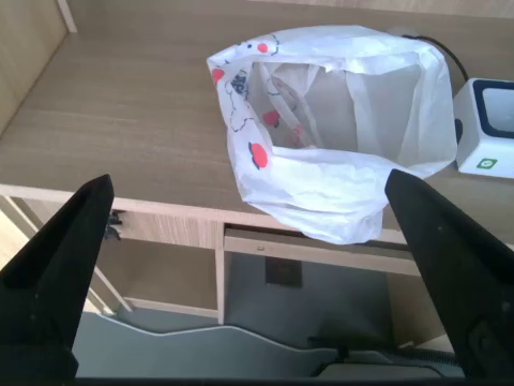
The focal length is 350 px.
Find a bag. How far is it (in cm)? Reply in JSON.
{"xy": [333, 139], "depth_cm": 47.7}
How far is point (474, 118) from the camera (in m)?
0.424
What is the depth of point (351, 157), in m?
0.341
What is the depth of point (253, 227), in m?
0.508
